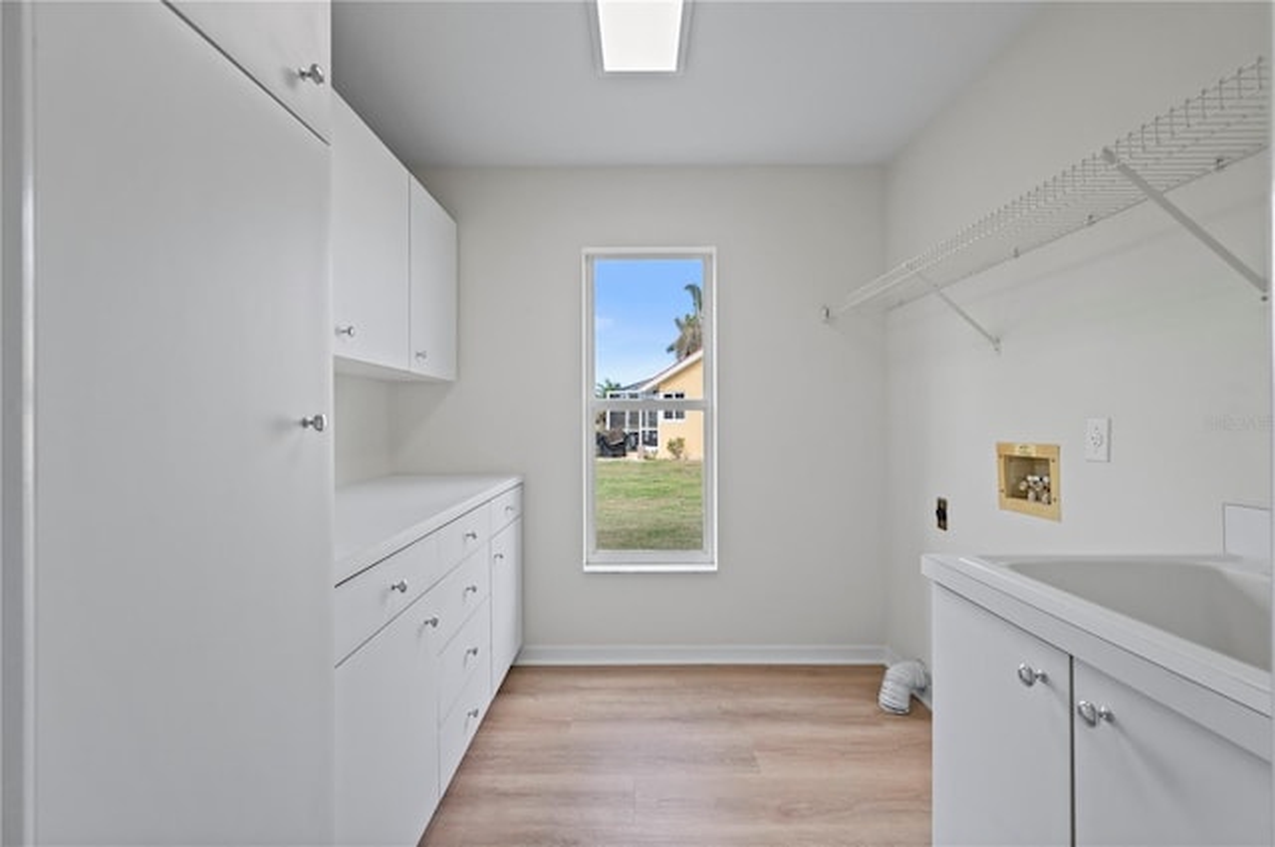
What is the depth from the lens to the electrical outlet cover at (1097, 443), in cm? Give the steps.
Edges: (1097, 418), (1097, 462)
Physical span across the line of sight ≈ 11.6 cm
Apparent span = 462 − 418 = 44 px
Focal length ≈ 660 px
Distance from the camera = focal length × physical span ÷ apparent span = 660 × 11.6 ÷ 44 = 174.0 cm
